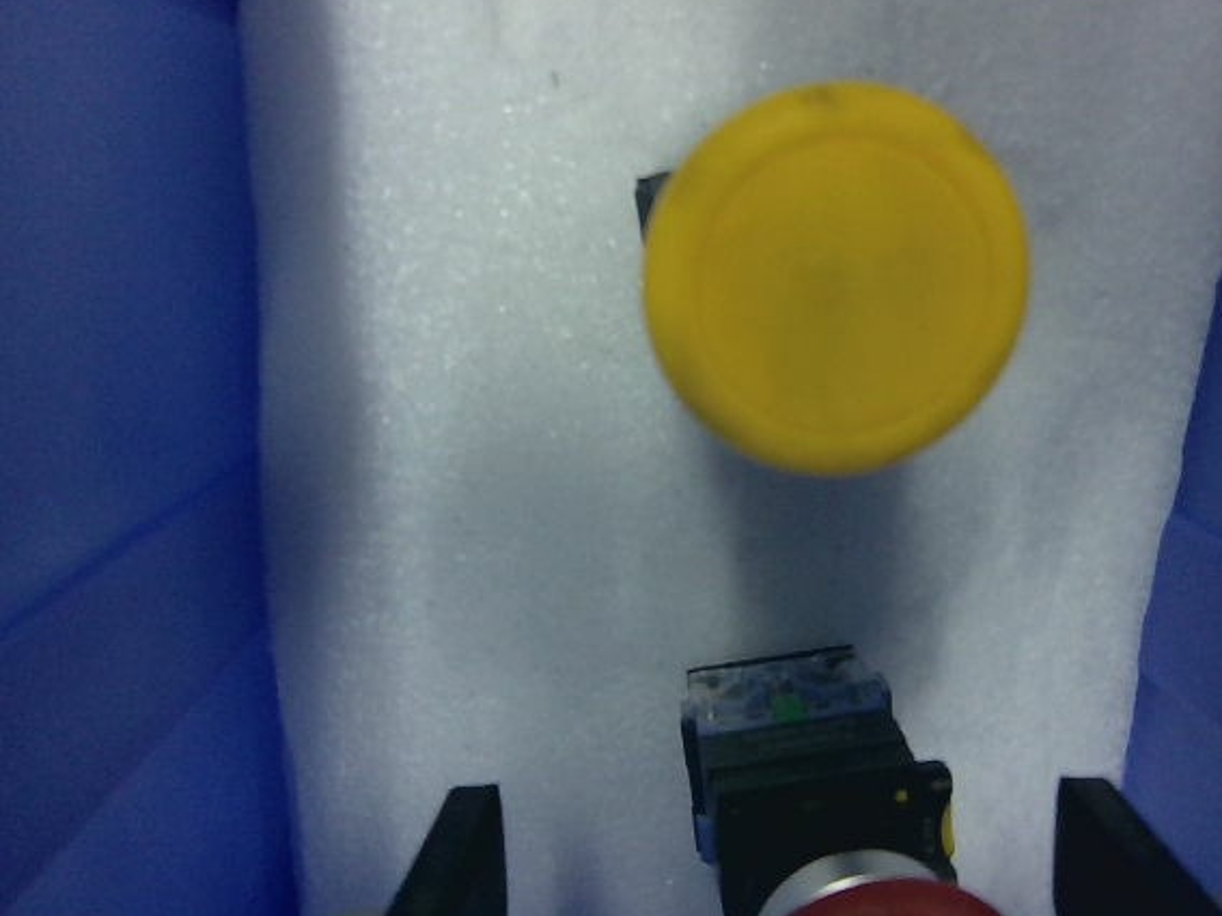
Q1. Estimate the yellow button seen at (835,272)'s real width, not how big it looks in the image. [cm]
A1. 3.7

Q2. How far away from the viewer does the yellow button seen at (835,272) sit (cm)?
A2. 9.4

